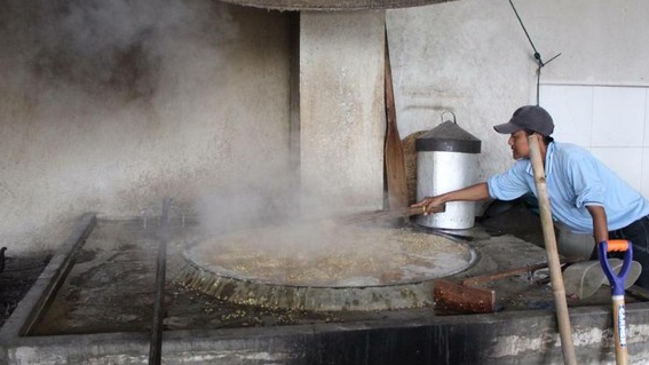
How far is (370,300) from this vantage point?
2793 millimetres

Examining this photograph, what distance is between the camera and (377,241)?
12.1 feet

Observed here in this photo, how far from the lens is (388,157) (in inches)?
178

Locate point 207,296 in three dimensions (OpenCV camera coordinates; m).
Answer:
(-0.53, 0.52, 2.95)

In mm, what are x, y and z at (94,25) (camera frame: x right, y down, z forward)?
(-1599, -1090, 4449)

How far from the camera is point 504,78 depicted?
5011 millimetres

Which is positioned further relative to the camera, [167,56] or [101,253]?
[167,56]

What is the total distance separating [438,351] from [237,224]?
84.7 inches

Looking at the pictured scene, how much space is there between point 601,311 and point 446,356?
72cm

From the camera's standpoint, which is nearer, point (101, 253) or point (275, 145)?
point (101, 253)

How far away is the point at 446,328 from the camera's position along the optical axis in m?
2.55

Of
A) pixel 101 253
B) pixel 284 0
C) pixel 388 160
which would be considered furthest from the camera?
pixel 388 160

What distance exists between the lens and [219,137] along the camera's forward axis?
189 inches

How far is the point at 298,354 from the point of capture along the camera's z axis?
8.10 feet

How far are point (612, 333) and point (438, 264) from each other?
87 cm

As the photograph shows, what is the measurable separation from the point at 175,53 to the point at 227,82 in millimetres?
424

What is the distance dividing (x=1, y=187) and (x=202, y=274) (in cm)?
220

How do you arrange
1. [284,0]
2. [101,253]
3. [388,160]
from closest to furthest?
1. [284,0]
2. [101,253]
3. [388,160]

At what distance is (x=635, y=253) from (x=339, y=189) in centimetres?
182

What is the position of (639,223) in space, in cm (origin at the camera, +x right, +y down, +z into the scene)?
(178, 23, 362)

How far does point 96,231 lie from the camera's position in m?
4.27

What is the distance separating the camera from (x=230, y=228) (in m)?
4.27

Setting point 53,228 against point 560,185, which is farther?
point 53,228
